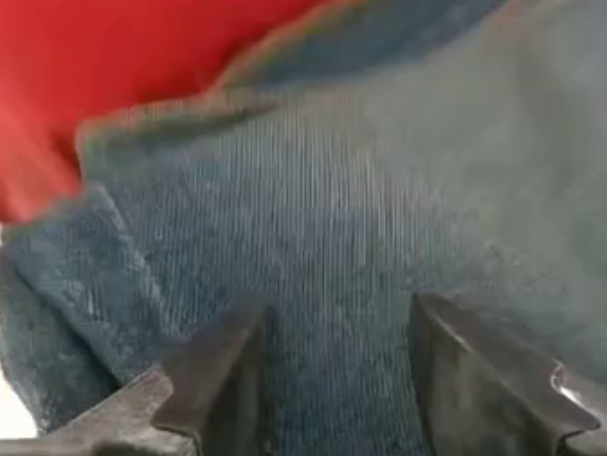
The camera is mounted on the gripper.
Quick one: depth of pixel x=465, y=352?

Approximately 8.1 centimetres.

Quick one: depth of pixel x=443, y=211?

Approximately 12.8 centimetres.

Quick one: depth of pixel x=53, y=246?

Approximately 11.6 centimetres.

Quick one: depth of pixel x=222, y=175?

Approximately 12.6 centimetres.

Quick one: depth of pixel x=208, y=269?

Approximately 11.9 centimetres.

Quick one: depth of pixel x=344, y=242?

Approximately 12.2 centimetres.

